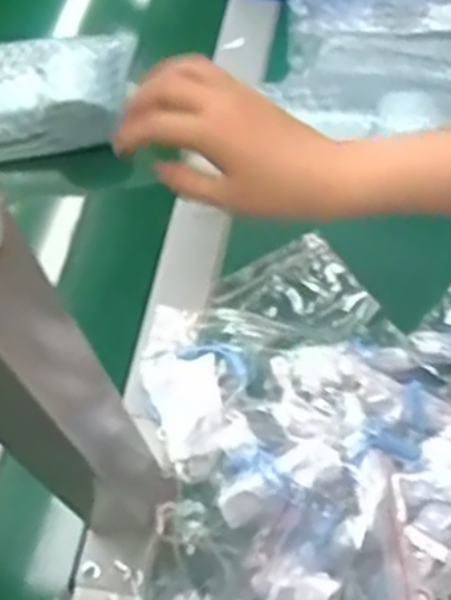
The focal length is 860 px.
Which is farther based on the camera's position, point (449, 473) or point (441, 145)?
point (449, 473)

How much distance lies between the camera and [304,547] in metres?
0.493

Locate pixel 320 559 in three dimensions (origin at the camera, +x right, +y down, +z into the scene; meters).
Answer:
(0.053, 0.143, 0.492)

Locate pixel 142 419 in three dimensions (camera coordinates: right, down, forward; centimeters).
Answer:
(-5.1, 7.4, 55.5)

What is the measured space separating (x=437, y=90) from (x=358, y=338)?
17.5 cm

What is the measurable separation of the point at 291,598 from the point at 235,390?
0.399 ft

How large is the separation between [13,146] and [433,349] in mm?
328

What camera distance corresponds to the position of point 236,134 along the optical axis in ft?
1.456

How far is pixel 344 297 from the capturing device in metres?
0.576

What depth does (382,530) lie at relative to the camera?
0.461 meters

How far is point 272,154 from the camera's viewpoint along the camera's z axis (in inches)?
17.29

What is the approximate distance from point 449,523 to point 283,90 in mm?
302

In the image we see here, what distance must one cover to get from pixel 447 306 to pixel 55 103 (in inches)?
11.97

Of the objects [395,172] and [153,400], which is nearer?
[395,172]

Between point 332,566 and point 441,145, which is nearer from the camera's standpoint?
point 441,145

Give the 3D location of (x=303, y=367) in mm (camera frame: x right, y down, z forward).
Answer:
(49, 42, 544)

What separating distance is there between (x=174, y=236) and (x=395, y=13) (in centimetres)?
21.1

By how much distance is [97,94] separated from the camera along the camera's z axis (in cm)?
60.3

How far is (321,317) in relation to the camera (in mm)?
573

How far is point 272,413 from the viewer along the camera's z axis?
0.536 meters

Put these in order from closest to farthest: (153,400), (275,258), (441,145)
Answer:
(441,145) < (153,400) < (275,258)

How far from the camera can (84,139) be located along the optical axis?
63.2cm

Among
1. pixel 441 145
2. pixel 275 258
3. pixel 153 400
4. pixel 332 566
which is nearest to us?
pixel 441 145
